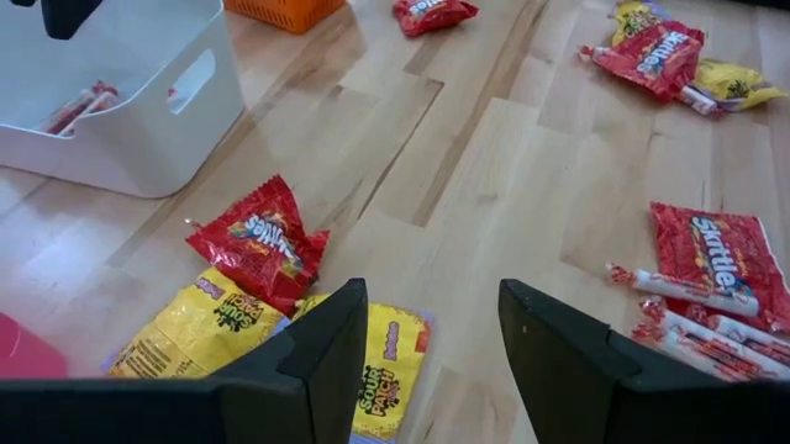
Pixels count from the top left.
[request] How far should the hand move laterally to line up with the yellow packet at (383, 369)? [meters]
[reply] left: 0.018m
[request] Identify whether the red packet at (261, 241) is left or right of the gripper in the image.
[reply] left
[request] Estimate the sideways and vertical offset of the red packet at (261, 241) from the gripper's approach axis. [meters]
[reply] left: 0.094m and down: 0.036m
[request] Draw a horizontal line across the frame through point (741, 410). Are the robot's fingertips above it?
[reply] yes
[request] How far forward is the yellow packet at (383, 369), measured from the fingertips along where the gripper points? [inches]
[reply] roughly 2.9in
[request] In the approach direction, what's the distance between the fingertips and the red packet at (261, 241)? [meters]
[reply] roughly 0.128m
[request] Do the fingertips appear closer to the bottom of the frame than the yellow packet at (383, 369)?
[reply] no
